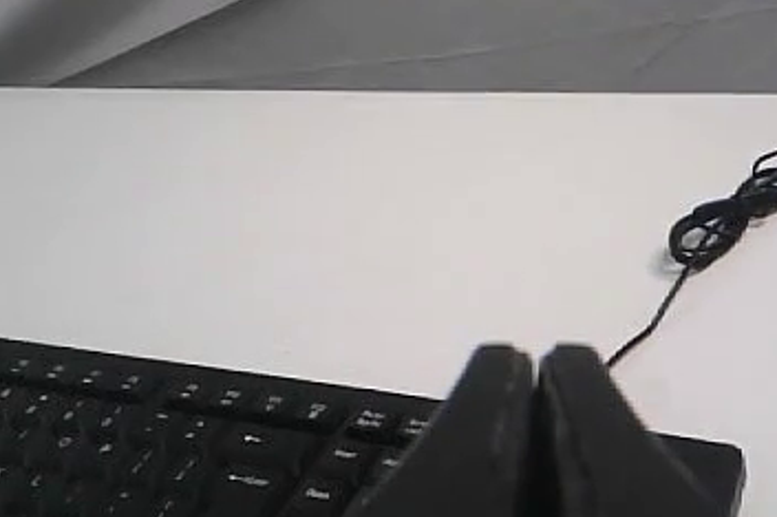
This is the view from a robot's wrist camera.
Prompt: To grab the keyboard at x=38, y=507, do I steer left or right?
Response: left

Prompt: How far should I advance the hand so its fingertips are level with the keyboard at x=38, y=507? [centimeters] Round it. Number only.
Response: 21

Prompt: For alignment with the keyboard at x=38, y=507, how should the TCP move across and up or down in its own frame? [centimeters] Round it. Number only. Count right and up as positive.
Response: (-16, -16)

